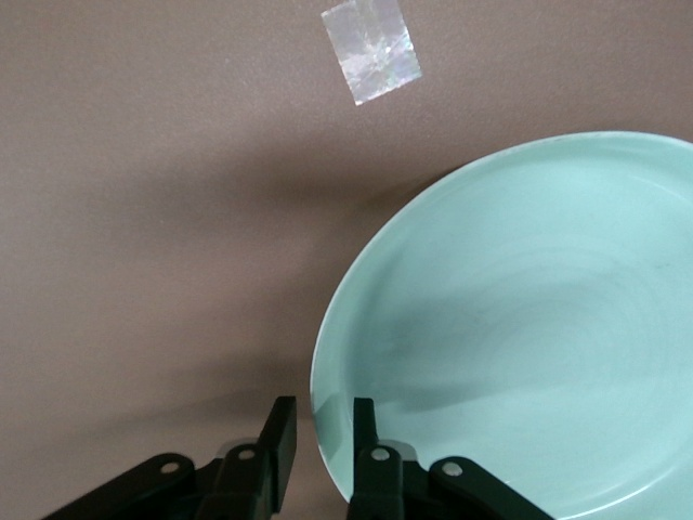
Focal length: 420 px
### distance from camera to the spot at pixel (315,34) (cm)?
About 13.1 centimeters from the camera.

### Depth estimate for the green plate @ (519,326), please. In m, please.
That's 0.161 meters.

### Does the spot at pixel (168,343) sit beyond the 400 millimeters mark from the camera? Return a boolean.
false

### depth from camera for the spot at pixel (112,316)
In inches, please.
About 6.2 inches from the camera.

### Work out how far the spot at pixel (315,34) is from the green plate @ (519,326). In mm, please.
About 126 millimeters, straight-line.

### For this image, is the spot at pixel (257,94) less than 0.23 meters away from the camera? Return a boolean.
true

